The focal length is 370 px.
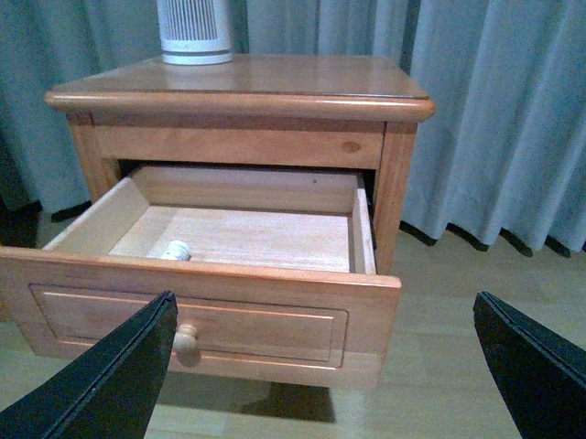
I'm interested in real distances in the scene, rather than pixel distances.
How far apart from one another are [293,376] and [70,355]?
231 mm

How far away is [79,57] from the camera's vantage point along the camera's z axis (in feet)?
2.878

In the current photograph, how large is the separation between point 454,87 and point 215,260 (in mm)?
715

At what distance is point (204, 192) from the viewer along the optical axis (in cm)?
53.4

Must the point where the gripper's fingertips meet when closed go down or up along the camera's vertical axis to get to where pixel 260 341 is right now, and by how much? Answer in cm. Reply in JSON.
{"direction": "down", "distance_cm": 8.3}

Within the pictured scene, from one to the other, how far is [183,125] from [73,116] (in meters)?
0.145

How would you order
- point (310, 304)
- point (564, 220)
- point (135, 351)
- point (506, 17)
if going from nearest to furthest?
1. point (135, 351)
2. point (310, 304)
3. point (506, 17)
4. point (564, 220)

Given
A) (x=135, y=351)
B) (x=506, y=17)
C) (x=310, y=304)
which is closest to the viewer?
(x=135, y=351)

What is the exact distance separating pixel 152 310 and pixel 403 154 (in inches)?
16.75

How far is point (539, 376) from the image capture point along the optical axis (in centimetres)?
7.8

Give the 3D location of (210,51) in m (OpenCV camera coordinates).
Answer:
(-0.148, -0.307, 0.644)

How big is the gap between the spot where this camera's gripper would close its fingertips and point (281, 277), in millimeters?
189

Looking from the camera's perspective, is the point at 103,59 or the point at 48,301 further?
the point at 103,59

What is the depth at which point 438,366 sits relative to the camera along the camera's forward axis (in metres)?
0.708

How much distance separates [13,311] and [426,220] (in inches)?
38.61

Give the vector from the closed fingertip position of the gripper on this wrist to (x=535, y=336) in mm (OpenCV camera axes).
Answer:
(46, 2, -21)

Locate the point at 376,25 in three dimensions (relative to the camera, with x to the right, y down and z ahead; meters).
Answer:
(0.175, -0.418, 0.759)

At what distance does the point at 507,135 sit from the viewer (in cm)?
89.4

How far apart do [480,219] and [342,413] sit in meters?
0.697

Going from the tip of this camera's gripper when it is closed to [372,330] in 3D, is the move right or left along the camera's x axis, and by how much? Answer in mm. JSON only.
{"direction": "right", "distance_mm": 58}

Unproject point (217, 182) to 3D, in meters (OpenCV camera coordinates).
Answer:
(-0.109, -0.059, 0.523)

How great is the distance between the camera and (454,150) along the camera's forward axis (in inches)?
35.29

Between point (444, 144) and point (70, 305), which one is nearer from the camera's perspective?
point (70, 305)

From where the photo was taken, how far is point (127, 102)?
0.442m

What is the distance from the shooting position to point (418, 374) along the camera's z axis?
69.3 centimetres

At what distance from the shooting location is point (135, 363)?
7.8 cm

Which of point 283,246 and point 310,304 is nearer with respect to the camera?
point 310,304
